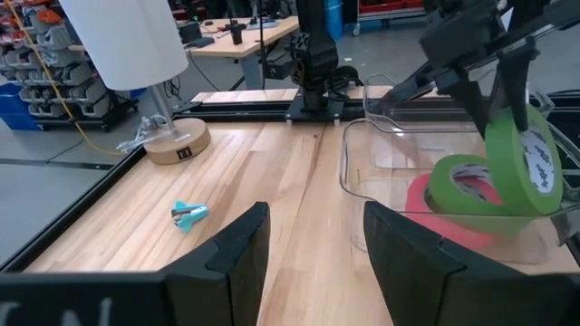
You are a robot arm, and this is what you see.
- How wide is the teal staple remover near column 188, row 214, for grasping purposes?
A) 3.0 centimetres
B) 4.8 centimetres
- B
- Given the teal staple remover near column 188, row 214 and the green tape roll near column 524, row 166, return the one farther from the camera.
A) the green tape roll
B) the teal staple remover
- B
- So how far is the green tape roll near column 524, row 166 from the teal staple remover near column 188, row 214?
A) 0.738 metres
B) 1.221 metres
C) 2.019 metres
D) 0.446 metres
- D
